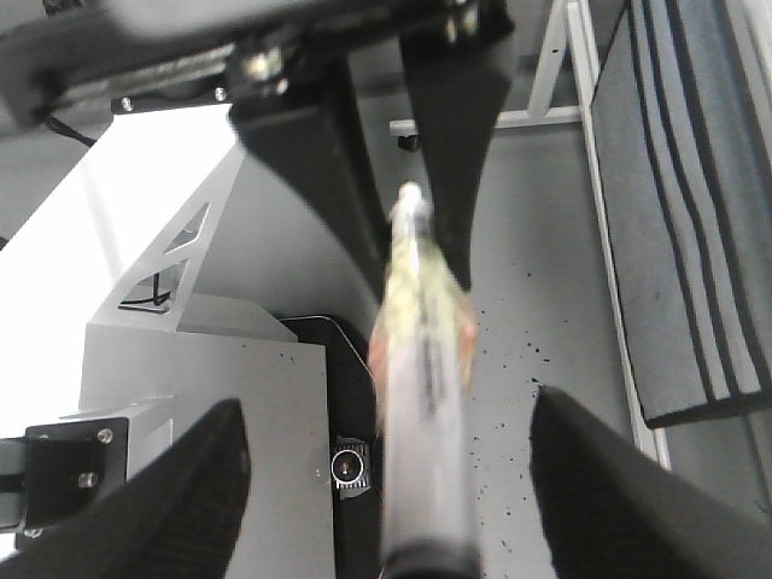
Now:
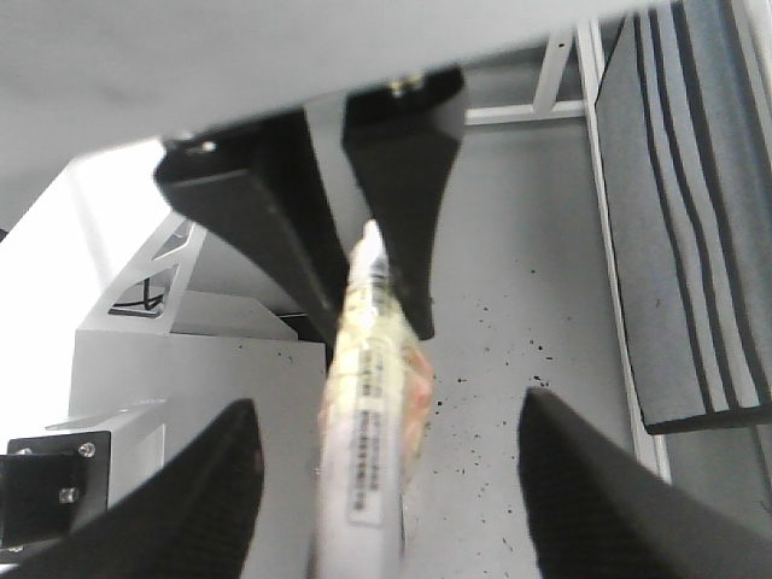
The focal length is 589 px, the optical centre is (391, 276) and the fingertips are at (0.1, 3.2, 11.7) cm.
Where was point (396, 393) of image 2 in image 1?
[449, 328]
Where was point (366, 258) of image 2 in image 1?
[408, 212]
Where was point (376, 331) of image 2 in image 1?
[425, 273]
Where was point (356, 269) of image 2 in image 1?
[400, 222]
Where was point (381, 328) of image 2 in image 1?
[430, 271]
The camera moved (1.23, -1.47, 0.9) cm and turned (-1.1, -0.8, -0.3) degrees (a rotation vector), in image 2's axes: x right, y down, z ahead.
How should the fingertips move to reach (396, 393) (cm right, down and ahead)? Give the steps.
In image 1: (449, 328)
Lens distortion: small
Corrected for the turn = (449, 328) rotated by (1.1, 0.8, 0.3) degrees = (457, 317)
Shift in y = 317 − 393 = -76 px
Pixels from centre = 317 − 276 = 41 px
Depth = (focal length × move down − pixels from centre × move ahead) ÷ shift = (589 × (-1.47) − 41 × 0.9) ÷ (-76) = (-865.83 − 36.9) ÷ (-76) = -902.73 ÷ (-76) = 11.9 cm
Right of the camera = (x − centre x) × depth ÷ focal length = (396 − 391) × 11.9 ÷ 589 = 0.1 cm
Down from the camera = (y − centre y) × depth ÷ focal length = (393 − 276) × 11.9 ÷ 589 = 2.4 cm
From the fingertips = (right, down, depth) − fingertips = (0.1, 2.4, 11.9) − (0.1, 3.2, 11.7) = (0.0, -0.8, 0.2) cm
Is that point where the fingertips would close? yes
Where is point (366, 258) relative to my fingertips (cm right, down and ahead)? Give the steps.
In image 1: (408, 212)
Lens distortion: small
Corrected for the turn = (408, 212) rotated by (1.1, 0.8, 0.3) degrees = (417, 201)
Shift in y = 201 − 258 = -57 px
Pixels from centre = 201 − 276 = -75 px
Depth = (focal length × move down − pixels from centre × move ahead) ÷ shift = (589 × (-1.47) − (-75) × 0.9) ÷ (-57) = (-865.83 − (-67.5)) ÷ (-57) = -798.33 ÷ (-57) = 14.0 cm
Right of the camera = (x − centre x) × depth ÷ focal length = (366 − 391) × 14.0 ÷ 589 = -0.6 cm
Down from the camera = (y − centre y) × depth ÷ focal length = (258 − 276) × 14.0 ÷ 589 = -0.4 cm
From the fingertips = (right, down, depth) − fingertips = (-0.6, -0.4, 14.0) − (0.1, 3.2, 11.7) = (-0.7, -3.6, 2.3) cm
Is that point where the fingertips would close? no
